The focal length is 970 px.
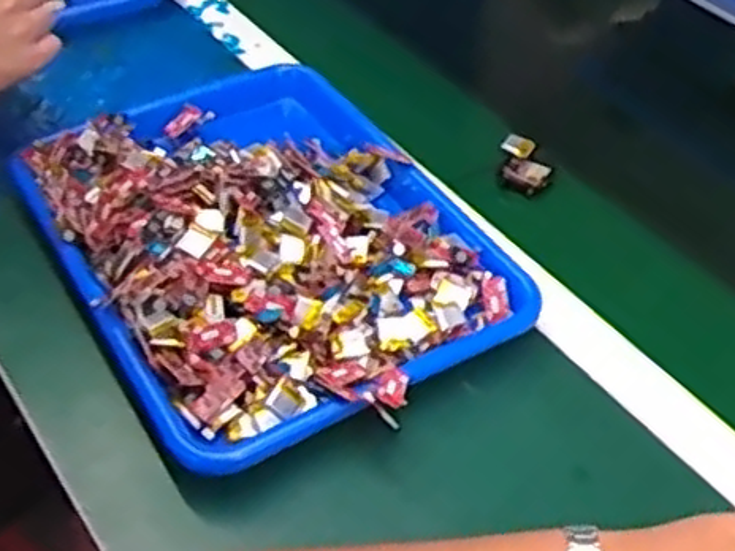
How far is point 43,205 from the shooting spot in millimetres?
628

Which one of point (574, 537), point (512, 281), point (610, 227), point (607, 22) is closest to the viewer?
point (574, 537)

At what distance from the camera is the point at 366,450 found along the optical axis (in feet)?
1.847

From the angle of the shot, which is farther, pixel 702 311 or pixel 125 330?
pixel 702 311

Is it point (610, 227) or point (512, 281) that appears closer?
point (512, 281)

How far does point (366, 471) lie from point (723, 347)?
365 mm

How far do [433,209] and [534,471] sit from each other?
187mm

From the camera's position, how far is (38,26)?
655 mm

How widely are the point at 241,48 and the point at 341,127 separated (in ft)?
0.399

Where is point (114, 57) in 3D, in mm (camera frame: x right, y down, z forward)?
(-220, -190, 846)

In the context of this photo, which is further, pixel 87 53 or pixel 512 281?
pixel 87 53

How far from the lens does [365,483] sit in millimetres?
564

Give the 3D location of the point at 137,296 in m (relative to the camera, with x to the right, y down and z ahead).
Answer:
(-0.137, 0.013, 0.578)

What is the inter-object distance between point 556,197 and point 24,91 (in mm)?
432

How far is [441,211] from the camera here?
0.655m

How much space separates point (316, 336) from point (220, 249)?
82 mm

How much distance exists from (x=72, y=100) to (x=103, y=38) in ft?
0.311

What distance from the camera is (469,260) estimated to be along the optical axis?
618mm

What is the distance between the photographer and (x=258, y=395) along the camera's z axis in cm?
54.9

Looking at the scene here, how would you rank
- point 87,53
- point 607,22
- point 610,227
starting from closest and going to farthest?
point 610,227 → point 87,53 → point 607,22

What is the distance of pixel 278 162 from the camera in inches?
24.94

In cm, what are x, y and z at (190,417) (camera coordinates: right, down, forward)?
(-9.9, 7.9, 54.3)

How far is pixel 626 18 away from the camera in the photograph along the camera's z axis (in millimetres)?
1032
